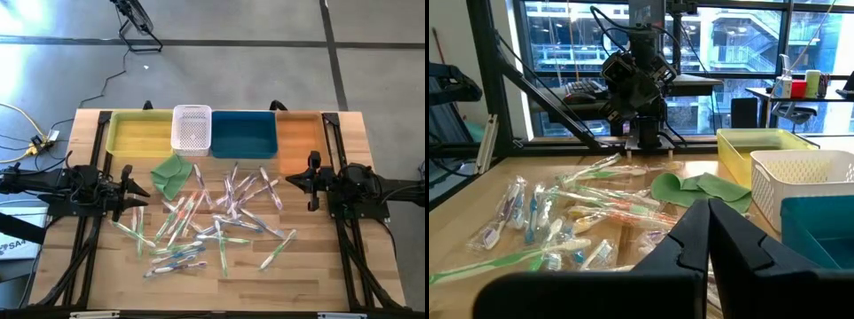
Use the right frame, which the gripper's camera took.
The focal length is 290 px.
The axial distance from the jaws to the green cloth seen at (700,188) is 391 mm.
